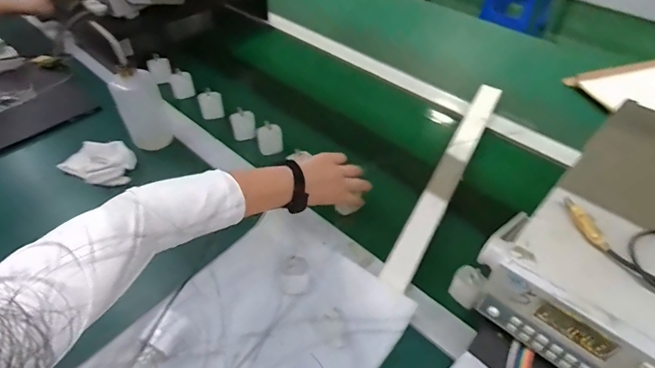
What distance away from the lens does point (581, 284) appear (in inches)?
13.88

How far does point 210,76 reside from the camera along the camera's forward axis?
114.4 centimetres

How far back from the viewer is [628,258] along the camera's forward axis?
363mm

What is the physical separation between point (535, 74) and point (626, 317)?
3.453ft

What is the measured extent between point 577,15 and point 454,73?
1.492m

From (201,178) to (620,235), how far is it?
423mm

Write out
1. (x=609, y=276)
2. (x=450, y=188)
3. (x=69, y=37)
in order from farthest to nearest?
(x=69, y=37) > (x=450, y=188) > (x=609, y=276)

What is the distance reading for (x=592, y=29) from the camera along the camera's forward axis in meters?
2.156

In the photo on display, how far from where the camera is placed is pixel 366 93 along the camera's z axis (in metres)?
1.234

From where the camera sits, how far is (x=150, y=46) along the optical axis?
1.080 metres

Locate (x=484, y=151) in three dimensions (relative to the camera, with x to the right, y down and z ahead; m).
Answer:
(0.309, -0.064, 0.809)

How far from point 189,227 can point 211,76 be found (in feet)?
2.626

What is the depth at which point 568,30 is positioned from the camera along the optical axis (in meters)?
2.337

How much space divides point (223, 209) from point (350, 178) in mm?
222

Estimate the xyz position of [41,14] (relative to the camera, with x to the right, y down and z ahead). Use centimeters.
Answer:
(-74.9, -44.5, 107.7)

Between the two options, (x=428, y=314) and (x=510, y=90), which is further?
(x=510, y=90)

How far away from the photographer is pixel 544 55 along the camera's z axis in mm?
1183

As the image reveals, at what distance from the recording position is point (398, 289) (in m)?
0.559

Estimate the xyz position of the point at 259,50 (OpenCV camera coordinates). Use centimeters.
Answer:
(-18.8, -37.1, 113.9)

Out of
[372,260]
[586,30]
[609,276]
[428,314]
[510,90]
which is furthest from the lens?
[586,30]

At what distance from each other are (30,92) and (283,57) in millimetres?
597

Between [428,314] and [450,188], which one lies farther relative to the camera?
[450,188]

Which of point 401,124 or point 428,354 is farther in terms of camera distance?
point 401,124
